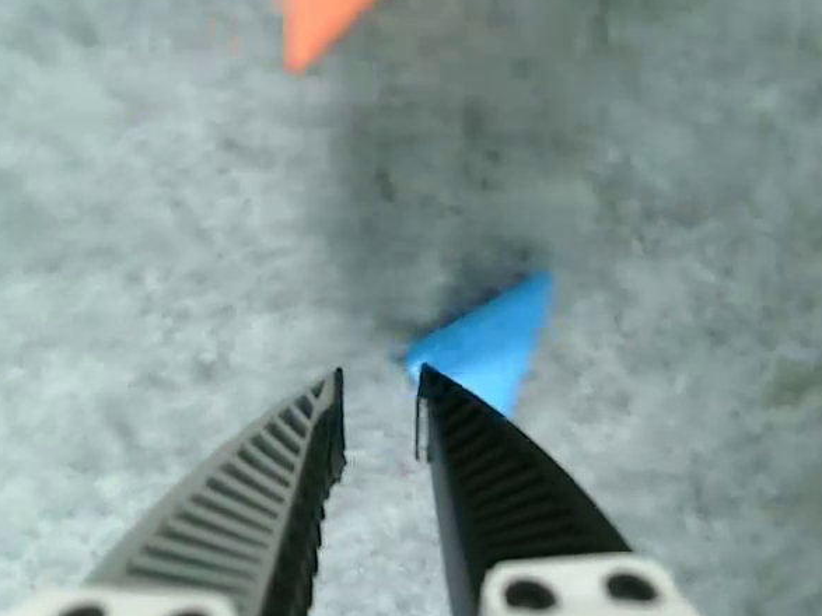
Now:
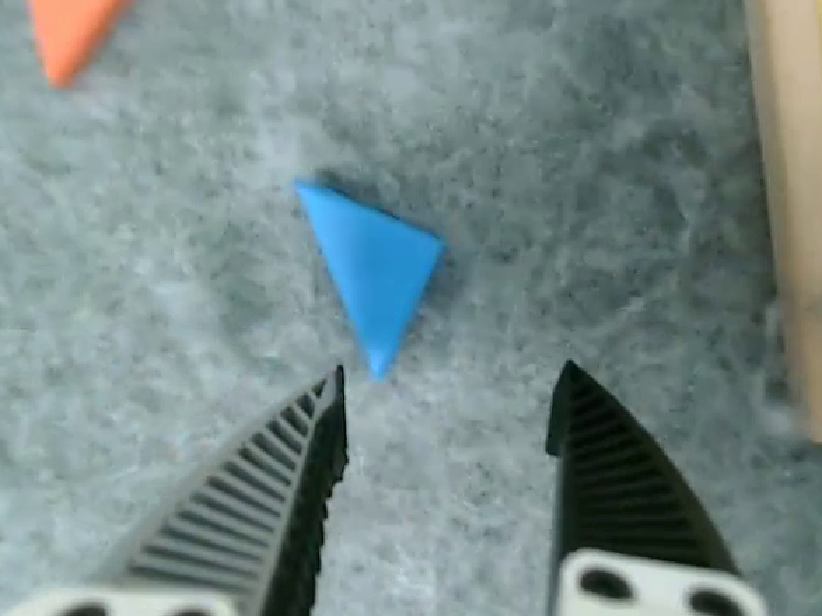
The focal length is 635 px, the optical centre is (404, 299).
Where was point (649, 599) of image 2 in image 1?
on the gripper
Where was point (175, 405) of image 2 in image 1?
hidden
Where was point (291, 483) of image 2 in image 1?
on the gripper
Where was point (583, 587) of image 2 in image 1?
on the gripper
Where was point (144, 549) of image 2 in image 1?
on the gripper
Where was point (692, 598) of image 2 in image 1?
on the gripper
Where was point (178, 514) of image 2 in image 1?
on the gripper
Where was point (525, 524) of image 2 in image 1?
hidden
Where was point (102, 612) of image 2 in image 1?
on the gripper
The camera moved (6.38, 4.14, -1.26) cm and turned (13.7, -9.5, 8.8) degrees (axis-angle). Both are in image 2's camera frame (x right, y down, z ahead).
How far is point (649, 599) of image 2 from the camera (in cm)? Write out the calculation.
Same point in image 1: it moves with the camera, so can't triangulate
Depth ≈ 7.1 cm
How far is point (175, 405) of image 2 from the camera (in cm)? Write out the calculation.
Same point in image 1: hidden, so can't triangulate
Depth ≈ 15.6 cm
